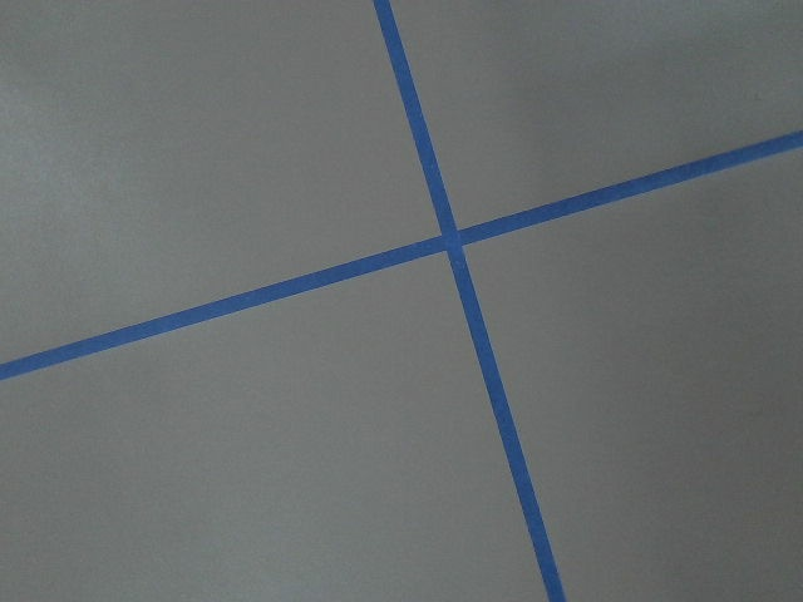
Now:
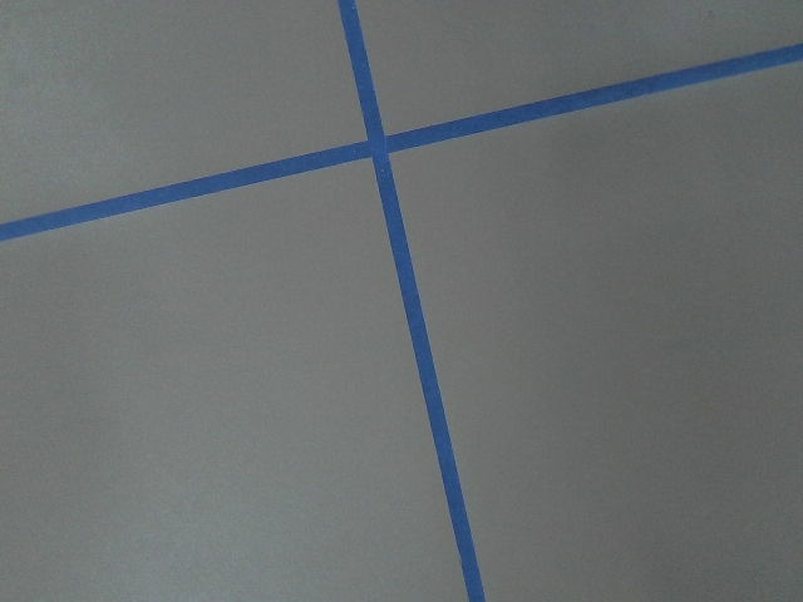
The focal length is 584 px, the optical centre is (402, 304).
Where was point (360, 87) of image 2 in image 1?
[431, 186]
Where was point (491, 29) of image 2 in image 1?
[551, 125]
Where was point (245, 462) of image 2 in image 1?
[338, 557]
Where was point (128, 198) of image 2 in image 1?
[216, 304]
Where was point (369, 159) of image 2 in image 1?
[444, 253]
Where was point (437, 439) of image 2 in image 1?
[529, 524]
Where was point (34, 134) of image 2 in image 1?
[126, 250]
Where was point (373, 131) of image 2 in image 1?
[446, 226]
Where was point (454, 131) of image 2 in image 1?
[524, 221]
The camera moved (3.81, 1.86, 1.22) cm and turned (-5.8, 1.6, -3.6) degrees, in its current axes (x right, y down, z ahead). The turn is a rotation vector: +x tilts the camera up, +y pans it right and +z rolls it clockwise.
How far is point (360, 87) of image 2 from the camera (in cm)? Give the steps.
Match in image 1: (431, 186)
Lens distortion: small
Without the rotation = (431, 186) rotated by (5.8, -1.6, 3.6) degrees = (425, 125)
Parallax in x = 425 - 360 = 65 px
Pixels from centre = 425 - 402 = 23 px
Depth = (focal length * move right - pixels from centre * move ahead) / parallax = (584 * 3.81 - 23 * 1.22) / 65 = (2225.04 - 28.06) / 65 = 2196.98 / 65 = 33.8 cm
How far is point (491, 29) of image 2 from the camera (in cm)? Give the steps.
Match in image 1: (551, 125)
Lens distortion: small
Without the rotation = (551, 125) rotated by (5.8, -1.6, 3.6) degrees = (552, 69)
Parallax in x = 552 - 491 = 61 px
Pixels from centre = 552 - 402 = 150 px
Depth = (focal length * move right - pixels from centre * move ahead) / parallax = (584 * 3.81 - 150 * 1.22) / 61 = (2225.04 - 183) / 61 = 2042.04 / 61 = 33.5 cm
